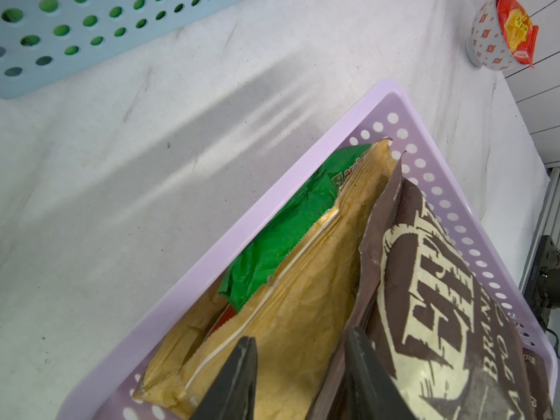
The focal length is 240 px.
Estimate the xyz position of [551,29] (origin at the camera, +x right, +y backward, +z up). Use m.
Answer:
(0.503, -0.419, 0.315)

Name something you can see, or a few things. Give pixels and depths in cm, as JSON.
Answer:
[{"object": "green bag", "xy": [285, 232], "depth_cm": 14.5}, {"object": "tan bag", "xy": [303, 291], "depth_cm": 12.4}]

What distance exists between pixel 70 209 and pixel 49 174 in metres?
0.02

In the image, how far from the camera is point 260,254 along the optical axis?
134 millimetres

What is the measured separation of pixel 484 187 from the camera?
371mm

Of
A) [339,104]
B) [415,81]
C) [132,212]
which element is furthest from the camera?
[415,81]

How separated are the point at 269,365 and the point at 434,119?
0.37m

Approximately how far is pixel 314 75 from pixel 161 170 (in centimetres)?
17.5

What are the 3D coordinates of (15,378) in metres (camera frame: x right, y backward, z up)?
(-0.142, -0.132, -0.085)

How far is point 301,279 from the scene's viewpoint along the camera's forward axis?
4.98 inches

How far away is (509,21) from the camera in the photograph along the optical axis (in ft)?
1.15

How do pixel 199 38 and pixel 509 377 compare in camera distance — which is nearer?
pixel 509 377

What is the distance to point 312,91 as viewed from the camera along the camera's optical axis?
24.0 centimetres

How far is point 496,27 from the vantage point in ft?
1.09

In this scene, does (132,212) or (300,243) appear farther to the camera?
(132,212)

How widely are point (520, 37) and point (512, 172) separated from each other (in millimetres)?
205

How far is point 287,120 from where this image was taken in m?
0.22

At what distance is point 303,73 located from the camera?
23.8 centimetres
